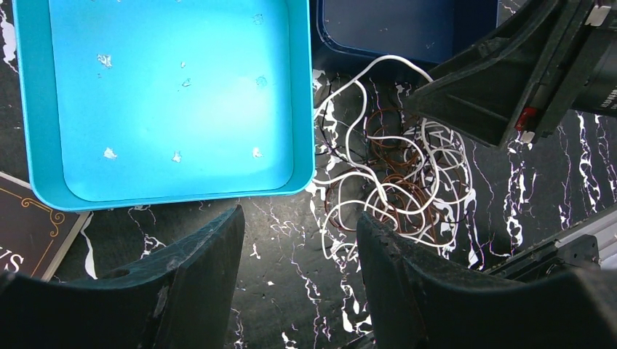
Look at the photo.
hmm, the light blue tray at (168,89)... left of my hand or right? left
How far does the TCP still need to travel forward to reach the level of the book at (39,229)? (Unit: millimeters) 30 mm
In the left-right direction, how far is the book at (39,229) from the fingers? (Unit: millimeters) left: 184 mm
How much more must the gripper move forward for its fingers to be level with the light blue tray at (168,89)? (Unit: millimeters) 139 mm
